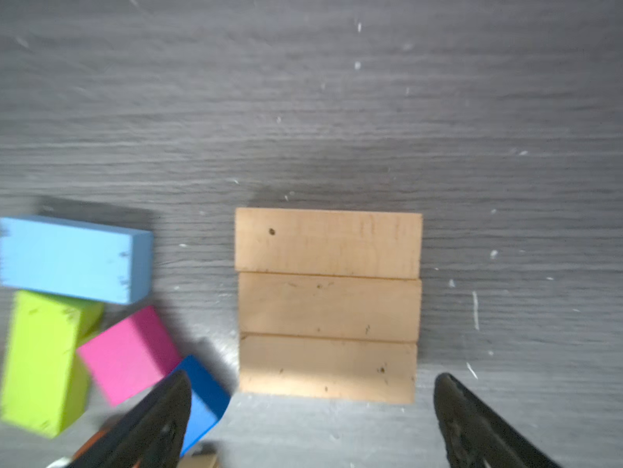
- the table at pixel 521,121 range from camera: 10.7 centimeters.
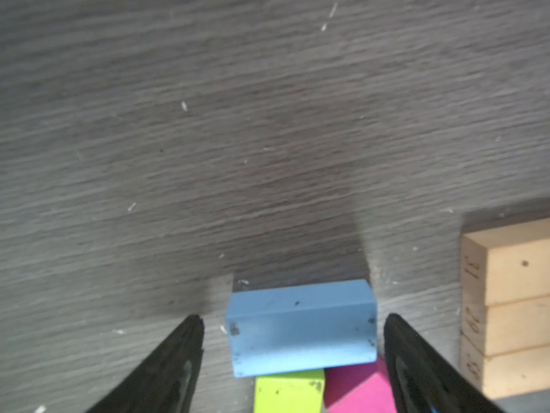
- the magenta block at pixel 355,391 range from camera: 10.2 centimeters.
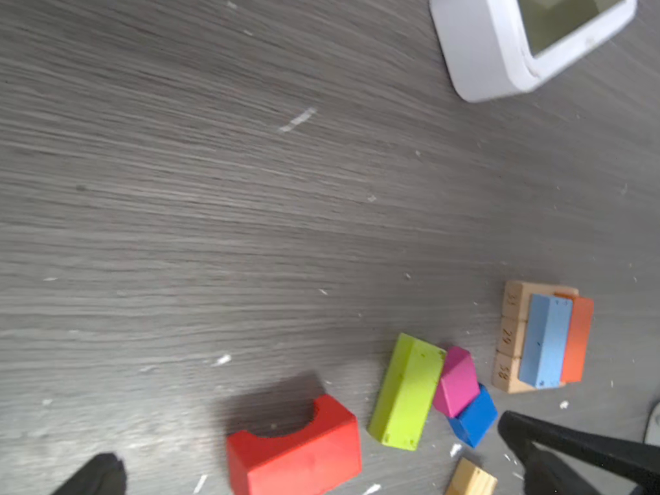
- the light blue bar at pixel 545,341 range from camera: 31.2 centimeters.
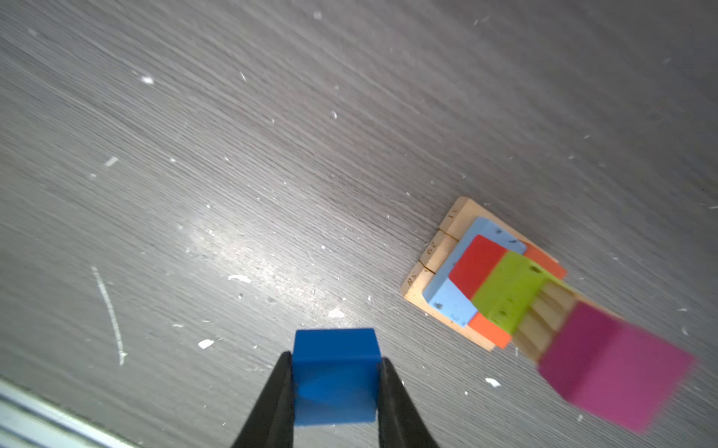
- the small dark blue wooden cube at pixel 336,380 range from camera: 8.4 centimeters.
